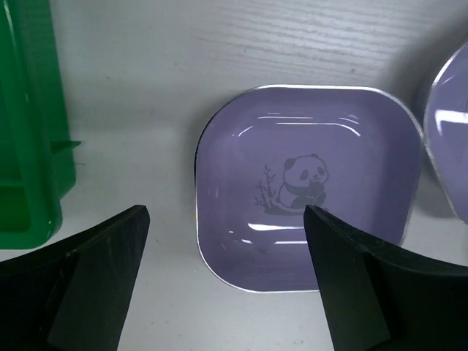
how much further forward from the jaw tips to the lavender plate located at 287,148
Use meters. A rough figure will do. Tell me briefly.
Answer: Roughly 0.06m ahead of the tips.
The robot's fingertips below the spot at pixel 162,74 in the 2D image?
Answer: Yes.
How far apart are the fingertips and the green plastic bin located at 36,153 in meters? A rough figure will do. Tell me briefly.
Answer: Roughly 0.10m.
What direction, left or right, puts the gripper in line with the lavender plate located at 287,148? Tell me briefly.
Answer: right
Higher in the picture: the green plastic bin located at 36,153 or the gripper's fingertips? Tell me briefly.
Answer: The green plastic bin located at 36,153 is higher in the picture.
